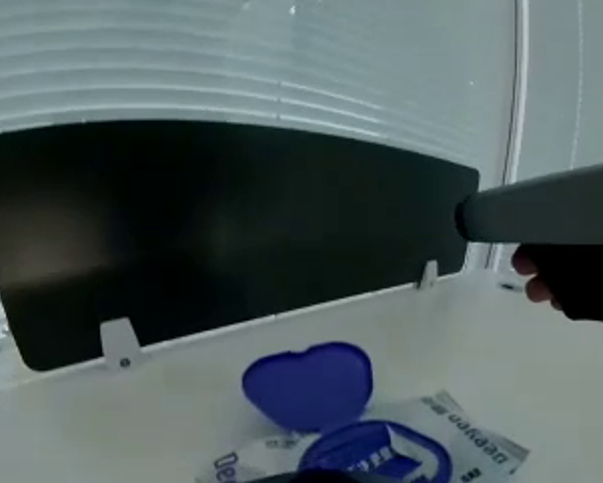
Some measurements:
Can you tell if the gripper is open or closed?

No, the gripper's jaws can't be seen clearly enough to tell.

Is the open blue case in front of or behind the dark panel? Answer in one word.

Front

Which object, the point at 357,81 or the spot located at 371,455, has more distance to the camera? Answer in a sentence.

I'd go with the point at 357,81.

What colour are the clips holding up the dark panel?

White or light grey

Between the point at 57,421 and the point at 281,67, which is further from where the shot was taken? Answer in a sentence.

That would be the point at 281,67.

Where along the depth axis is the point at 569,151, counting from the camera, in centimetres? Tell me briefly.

61.8 cm, roughly.

